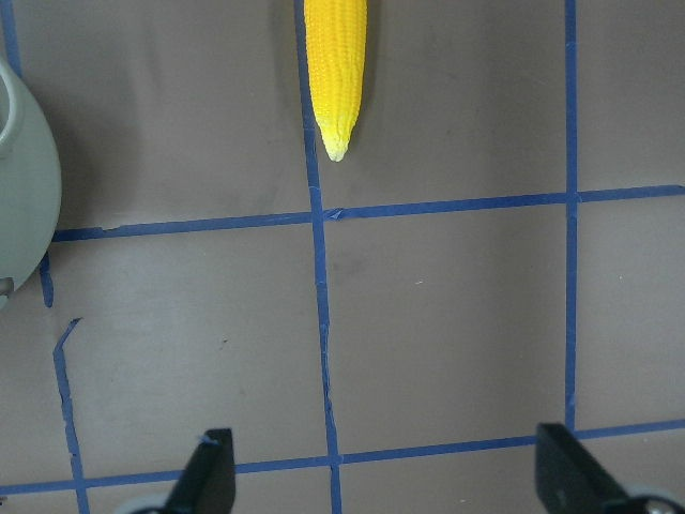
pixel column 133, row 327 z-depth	0.453 m.
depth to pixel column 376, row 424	0.482 m.
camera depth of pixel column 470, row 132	0.445 m.
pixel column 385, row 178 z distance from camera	0.447 m.
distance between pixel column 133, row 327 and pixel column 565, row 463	0.411 m.
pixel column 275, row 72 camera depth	0.427 m.
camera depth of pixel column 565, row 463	0.125 m.
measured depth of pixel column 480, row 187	0.454 m.
